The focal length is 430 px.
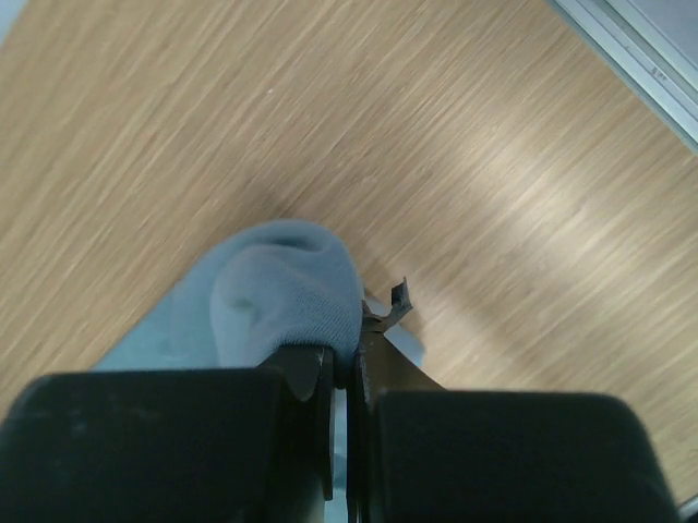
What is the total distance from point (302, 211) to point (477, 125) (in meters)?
0.154

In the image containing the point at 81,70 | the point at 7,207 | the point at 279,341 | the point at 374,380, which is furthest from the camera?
the point at 7,207

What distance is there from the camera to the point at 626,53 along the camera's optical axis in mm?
309

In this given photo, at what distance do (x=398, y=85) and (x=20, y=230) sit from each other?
37.5 centimetres

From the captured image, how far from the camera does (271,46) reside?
340mm

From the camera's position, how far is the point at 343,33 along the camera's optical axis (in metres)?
0.330

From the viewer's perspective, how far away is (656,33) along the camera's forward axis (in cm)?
30.4

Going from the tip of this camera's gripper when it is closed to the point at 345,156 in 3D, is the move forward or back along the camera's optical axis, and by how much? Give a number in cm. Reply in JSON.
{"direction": "forward", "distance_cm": 19.7}

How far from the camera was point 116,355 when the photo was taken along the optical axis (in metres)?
0.408

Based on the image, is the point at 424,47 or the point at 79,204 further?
the point at 79,204

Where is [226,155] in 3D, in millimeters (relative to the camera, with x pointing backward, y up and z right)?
(-360, 89, -105)

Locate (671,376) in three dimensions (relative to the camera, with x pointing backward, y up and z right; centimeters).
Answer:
(-33.9, -9.3, 25.7)

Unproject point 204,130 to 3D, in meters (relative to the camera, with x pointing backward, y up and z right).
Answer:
(-0.359, 0.111, -0.124)

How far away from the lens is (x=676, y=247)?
0.321 metres

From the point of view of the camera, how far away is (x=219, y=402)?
0.111 feet

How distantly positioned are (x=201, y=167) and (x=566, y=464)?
14.82 inches

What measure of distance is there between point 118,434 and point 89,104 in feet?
1.403

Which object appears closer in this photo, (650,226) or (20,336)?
(650,226)

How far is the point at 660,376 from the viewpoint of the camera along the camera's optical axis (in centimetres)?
34.0

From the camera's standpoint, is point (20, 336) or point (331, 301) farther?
point (20, 336)

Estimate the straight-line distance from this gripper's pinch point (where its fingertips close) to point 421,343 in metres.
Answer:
0.229

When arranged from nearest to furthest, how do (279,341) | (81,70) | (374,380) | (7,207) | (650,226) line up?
1. (374,380)
2. (279,341)
3. (650,226)
4. (81,70)
5. (7,207)

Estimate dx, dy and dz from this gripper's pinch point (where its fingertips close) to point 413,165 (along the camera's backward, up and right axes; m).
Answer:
(-0.190, 0.094, 0.053)

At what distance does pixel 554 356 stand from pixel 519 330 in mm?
36

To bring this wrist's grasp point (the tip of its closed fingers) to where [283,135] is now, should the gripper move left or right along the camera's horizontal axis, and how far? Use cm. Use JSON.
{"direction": "left", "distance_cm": 5.3}

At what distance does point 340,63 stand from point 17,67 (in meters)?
0.291

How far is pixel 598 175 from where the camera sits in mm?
321
